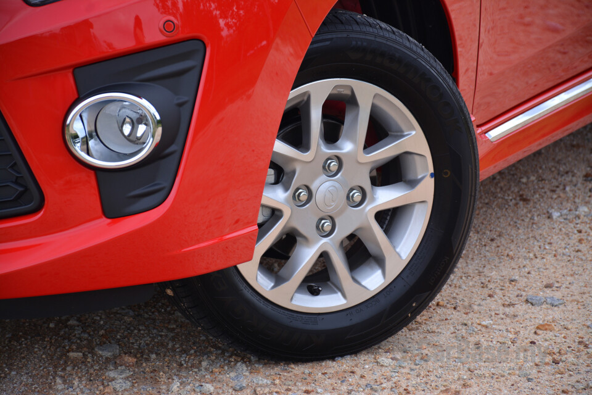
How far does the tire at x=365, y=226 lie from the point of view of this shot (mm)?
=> 1433 mm.
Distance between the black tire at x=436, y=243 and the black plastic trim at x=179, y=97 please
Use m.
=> 0.561 m.
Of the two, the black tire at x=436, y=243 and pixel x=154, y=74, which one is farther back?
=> The black tire at x=436, y=243.
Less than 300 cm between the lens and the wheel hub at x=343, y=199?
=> Yes.
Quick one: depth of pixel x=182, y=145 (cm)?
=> 117.5 cm.
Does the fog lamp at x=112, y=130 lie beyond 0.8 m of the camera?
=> Yes.
